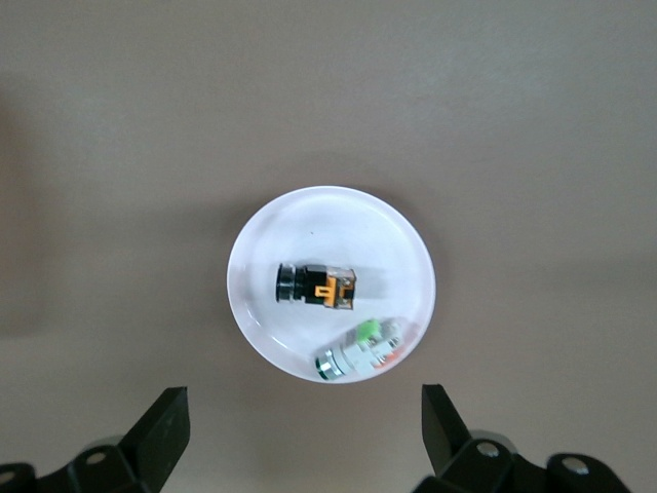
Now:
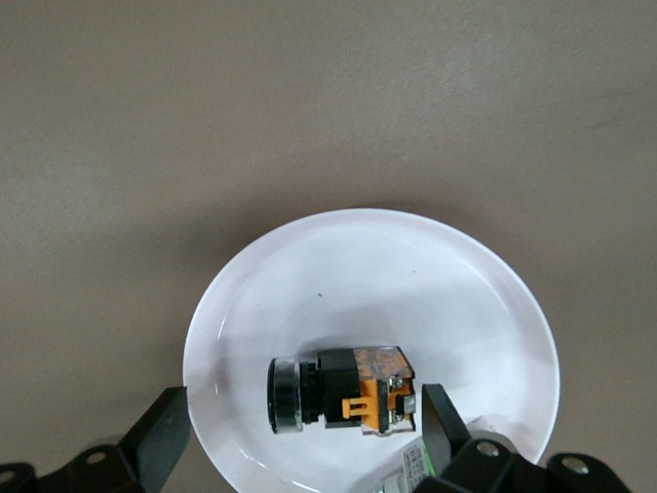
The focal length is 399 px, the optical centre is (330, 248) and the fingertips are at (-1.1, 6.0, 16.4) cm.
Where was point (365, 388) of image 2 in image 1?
[329, 282]
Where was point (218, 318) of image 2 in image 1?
[250, 240]
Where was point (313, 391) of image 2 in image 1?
[301, 282]
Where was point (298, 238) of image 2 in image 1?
[302, 199]
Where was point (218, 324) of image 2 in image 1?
[250, 243]
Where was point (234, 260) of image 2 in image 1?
[266, 207]
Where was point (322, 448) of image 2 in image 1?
[300, 325]
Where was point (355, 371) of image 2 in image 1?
[324, 273]
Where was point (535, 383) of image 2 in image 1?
[424, 299]
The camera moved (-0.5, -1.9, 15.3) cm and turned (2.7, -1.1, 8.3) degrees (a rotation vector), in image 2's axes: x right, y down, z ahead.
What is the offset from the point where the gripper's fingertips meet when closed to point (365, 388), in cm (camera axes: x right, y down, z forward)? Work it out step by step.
Same point in image 1: (329, 282)
Lens distortion: small
Corrected for the turn = (329, 282) rotated by (-2.7, 1.1, -8.3) degrees = (343, 300)
Parallax in y = 300 − 388 = -88 px
Pixels from centre = 300 − 248 = 52 px
Depth = (focal length × move down − pixels from centre × move ahead) / parallax = (399 × (-1.9) − 52 × 15.3) / (-88) = (-758.1 − 795.6) / (-88) = -1553.7 / (-88) = 17.7 cm
Right of the camera = (x − centre x) × depth / focal length = (365 − 330) × 17.7 / 399 = 1.6 cm
Down from the camera = (y − centre y) × depth / focal length = (388 − 248) × 17.7 / 399 = 6.2 cm
From the fingertips = (right, down, depth) − fingertips = (1.6, 6.2, 17.7) − (-1.1, 6.0, 16.4) = (2.7, 0.2, 1.3) cm
Would the fingertips close on that exact spot? maybe
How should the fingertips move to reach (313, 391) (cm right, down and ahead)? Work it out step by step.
Same point in image 1: (301, 282)
Lens distortion: small
Corrected for the turn = (301, 282) rotated by (-2.7, 1.1, -8.3) degrees = (315, 304)
Parallax in y = 304 − 391 = -87 px
Pixels from centre = 304 − 248 = 56 px
Depth = (focal length × move down − pixels from centre × move ahead) / parallax = (399 × (-1.9) − 56 × 15.3) / (-87) = (-758.1 − 856.8) / (-87) = -1614.9 / (-87) = 18.6 cm
Right of the camera = (x − centre x) × depth / focal length = (313 − 330) × 18.6 / 399 = -0.8 cm
Down from the camera = (y − centre y) × depth / focal length = (391 − 248) × 18.6 / 399 = 6.7 cm
From the fingertips = (right, down, depth) − fingertips = (-0.8, 6.7, 18.6) − (-1.1, 6.0, 16.4) = (0.3, 0.7, 2.2) cm
Would the fingertips close on that exact spot? no
